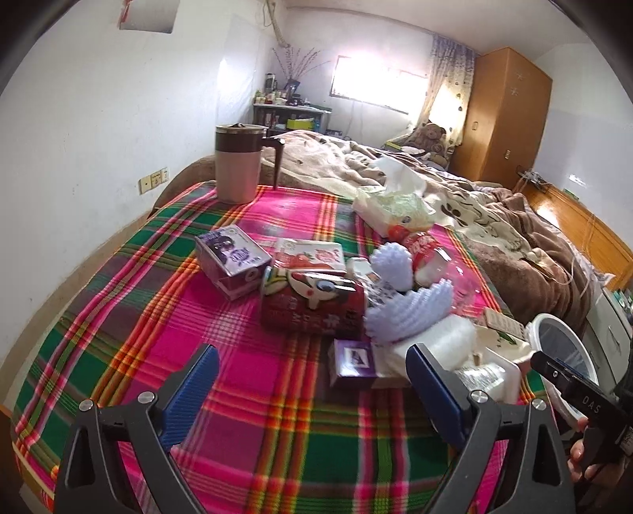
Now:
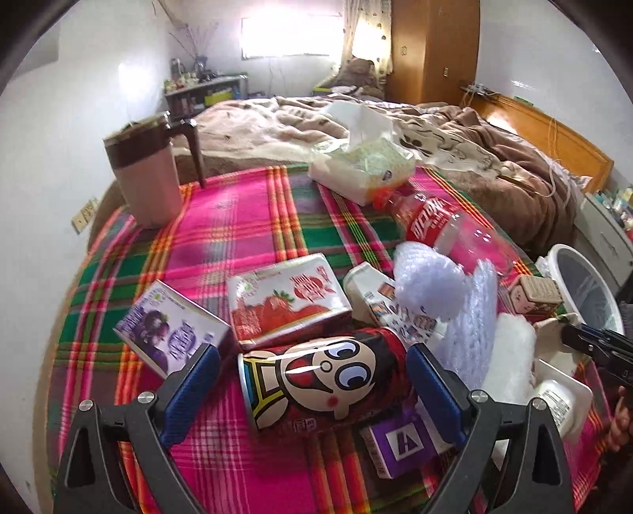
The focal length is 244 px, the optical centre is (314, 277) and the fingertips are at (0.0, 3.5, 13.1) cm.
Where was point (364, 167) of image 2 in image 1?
[391, 209]
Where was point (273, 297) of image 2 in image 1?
[302, 254]
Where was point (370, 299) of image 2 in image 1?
[358, 275]
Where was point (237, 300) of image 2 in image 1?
[280, 248]
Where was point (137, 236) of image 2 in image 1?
[215, 204]
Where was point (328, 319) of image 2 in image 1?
[330, 271]
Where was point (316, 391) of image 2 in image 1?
[303, 284]
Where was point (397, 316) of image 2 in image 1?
[372, 290]
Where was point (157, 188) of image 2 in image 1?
[242, 178]
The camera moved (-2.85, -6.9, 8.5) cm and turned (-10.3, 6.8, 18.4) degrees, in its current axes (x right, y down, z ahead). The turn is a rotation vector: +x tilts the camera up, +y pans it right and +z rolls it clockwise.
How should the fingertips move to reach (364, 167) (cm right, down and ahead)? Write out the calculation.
Same point in image 1: (391, 209)
Lens distortion: small
Without the rotation = (391, 209) rotated by (10.3, -6.8, -18.4) degrees = (332, 144)
Parallax in x = 332 - 364 = -32 px
Pixels from centre = 332 - 314 = 18 px
Depth = (focal length × move right - pixels from centre × move ahead) / parallax = (244 × (-2.85) - 18 × 8.5) / (-32) = (-695.4 - 153) / (-32) = -848.4 / (-32) = 26.5 cm
Right of the camera ≈ 6.0 cm
Down from the camera ≈ -13.1 cm
From the fingertips = (right, down, depth) - fingertips = (6.0, -13.1, 26.5) - (0.0, 3.5, 13.1) = (6.0, -16.6, 13.4) cm
Would the fingertips close on that exact spot? no
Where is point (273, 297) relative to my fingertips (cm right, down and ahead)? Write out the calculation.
Same point in image 1: (302, 254)
Lens distortion: small
Without the rotation = (302, 254) rotated by (10.3, -6.8, -18.4) degrees = (258, 219)
Parallax in y = 219 - 297 = -78 px
Pixels from centre = 219 - 277 = -58 px
Depth = (focal length × move down - pixels from centre × move ahead) / parallax = (244 × (-6.9) - (-58) × 8.5) / (-78) = (-1683.6 - (-493)) / (-78) = -1190.6 / (-78) = 15.3 cm
Right of the camera = (x - centre x) × depth / focal length = (273 - 314) × 15.3 / 244 = -2.6 cm
Down from the camera = (y - centre y) × depth / focal length = (297 - 277) × 15.3 / 244 = 1.3 cm
From the fingertips = (right, down, depth) - fingertips = (-2.6, 1.3, 15.3) - (0.0, 3.5, 13.1) = (-2.6, -2.2, 2.2) cm
Would the fingertips close on that exact spot? no
